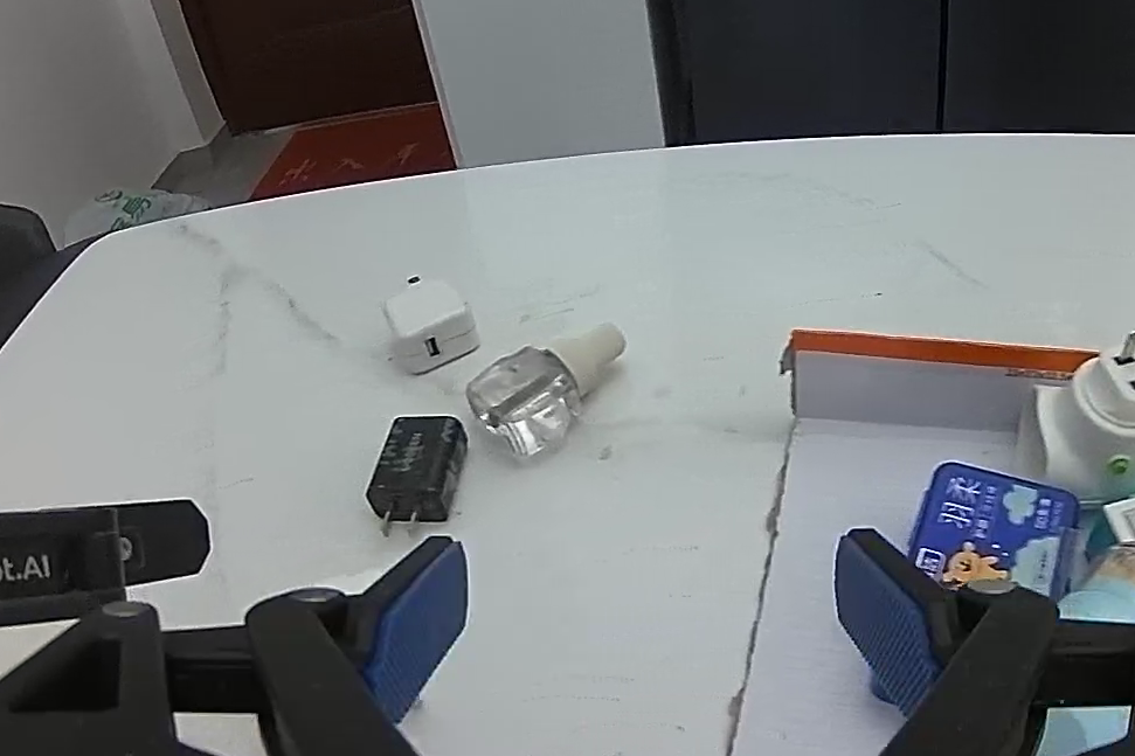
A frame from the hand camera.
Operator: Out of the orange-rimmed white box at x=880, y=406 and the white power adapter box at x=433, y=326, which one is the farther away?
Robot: The white power adapter box
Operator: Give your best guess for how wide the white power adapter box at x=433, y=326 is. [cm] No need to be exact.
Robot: Around 4 cm
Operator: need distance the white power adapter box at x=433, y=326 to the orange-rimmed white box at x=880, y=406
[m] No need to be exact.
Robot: Around 0.22 m
